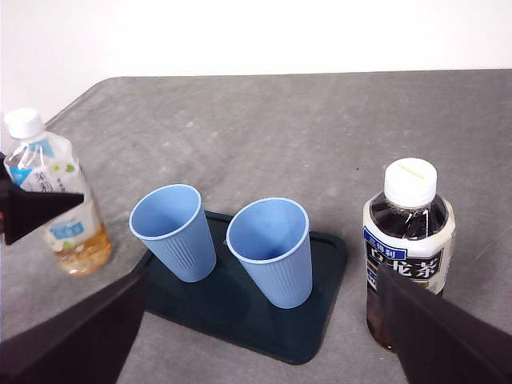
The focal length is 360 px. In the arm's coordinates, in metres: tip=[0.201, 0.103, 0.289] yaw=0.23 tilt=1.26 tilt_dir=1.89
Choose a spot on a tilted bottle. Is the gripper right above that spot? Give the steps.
Tilted bottle: pixel (70, 227)
Going straight down, the gripper lands: below the picture
Error right in the picture: about -0.273 m
Error up in the picture: about 0.225 m
Picture right, in the arm's axes = (cos(yaw), sin(yaw)) = (cos(0.23), sin(0.23)) = (0.974, 0.228)
Picture up, in the arm's axes = (-sin(yaw), cos(yaw)) = (-0.228, 0.974)
Move = error right * picture right + error up * picture up = -0.273 * (0.974, 0.228) + 0.225 * (-0.228, 0.974) = (-0.317, 0.157) m
Goal = tip + move = (0.201, 0.103) + (-0.317, 0.157) = (-0.116, 0.260) m
Length of the move = sqrt((-0.317)^2 + 0.157^2) = 0.354 m
Lined up (within 0.02 m)? 0.354 >= 0.02, so no
